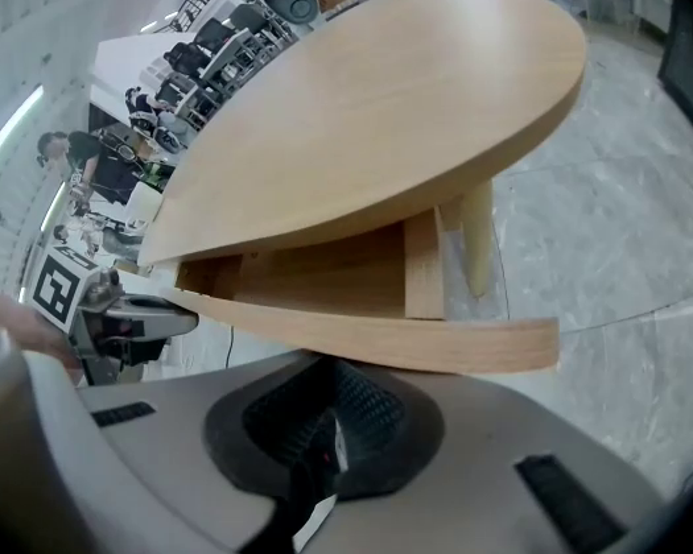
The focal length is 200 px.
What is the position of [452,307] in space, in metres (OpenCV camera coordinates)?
(0.252, 0.079, 0.455)

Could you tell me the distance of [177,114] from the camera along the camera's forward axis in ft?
5.227

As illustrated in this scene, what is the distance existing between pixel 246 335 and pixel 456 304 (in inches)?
31.17

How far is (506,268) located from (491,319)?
0.124 metres

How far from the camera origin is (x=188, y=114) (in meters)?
1.762

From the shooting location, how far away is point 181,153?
6.403ft

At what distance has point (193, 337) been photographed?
1.020 meters

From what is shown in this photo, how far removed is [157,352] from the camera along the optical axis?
6.63 inches

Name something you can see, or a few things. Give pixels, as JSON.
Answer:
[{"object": "table leg", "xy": [475, 232]}]

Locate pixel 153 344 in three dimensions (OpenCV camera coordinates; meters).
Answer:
(-0.211, 0.087, 0.162)

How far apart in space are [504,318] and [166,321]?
593 mm

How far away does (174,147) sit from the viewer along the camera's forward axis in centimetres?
181.8

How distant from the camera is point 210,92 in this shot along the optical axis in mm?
1850

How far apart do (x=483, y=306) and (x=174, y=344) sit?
70.02 inches

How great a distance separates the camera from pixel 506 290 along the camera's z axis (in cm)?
40.1
